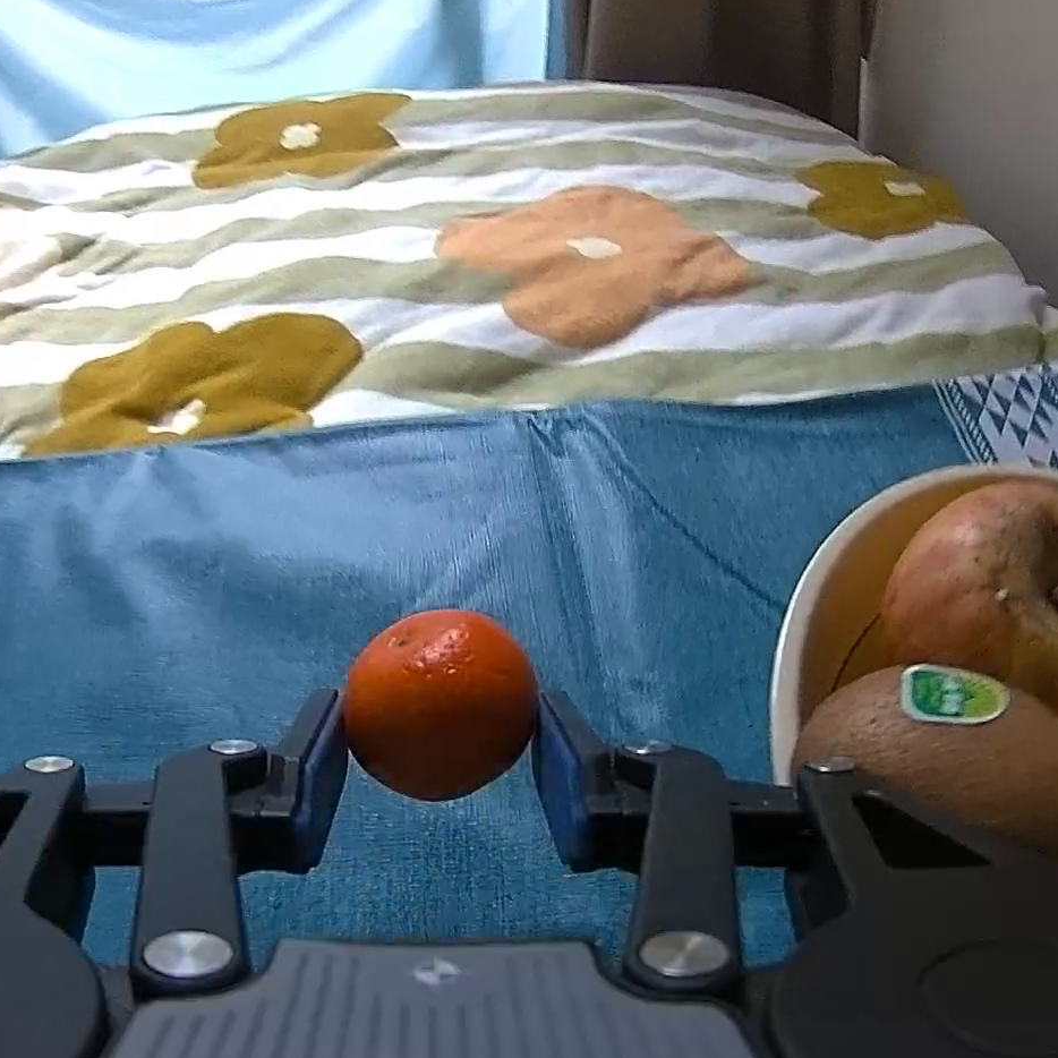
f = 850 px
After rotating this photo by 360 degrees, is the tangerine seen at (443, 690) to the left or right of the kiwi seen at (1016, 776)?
left

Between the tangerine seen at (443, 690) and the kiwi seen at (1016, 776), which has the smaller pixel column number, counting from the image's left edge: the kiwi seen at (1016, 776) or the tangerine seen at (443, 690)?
the tangerine

